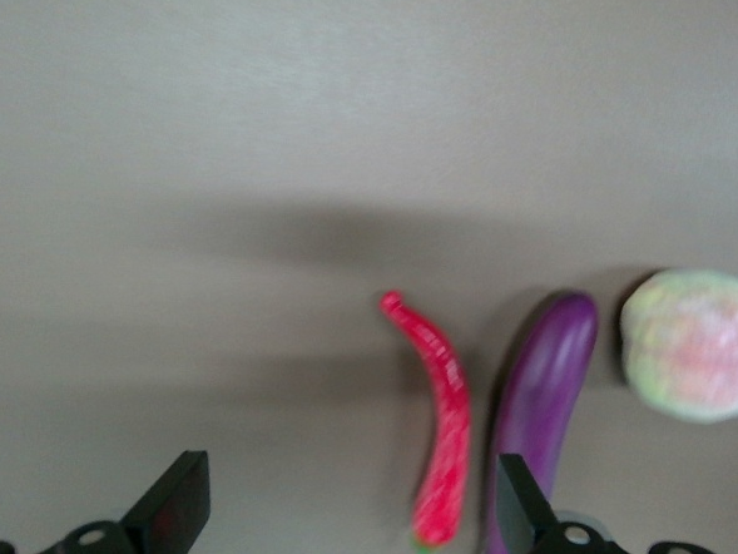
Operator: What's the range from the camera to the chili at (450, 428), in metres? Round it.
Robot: Approximately 0.28 m
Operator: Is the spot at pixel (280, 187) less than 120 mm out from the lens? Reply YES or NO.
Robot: NO
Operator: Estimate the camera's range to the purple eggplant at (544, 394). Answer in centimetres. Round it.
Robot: Approximately 26 cm
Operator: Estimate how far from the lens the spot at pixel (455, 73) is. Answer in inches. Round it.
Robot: Approximately 10 in
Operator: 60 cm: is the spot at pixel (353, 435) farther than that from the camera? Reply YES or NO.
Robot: NO
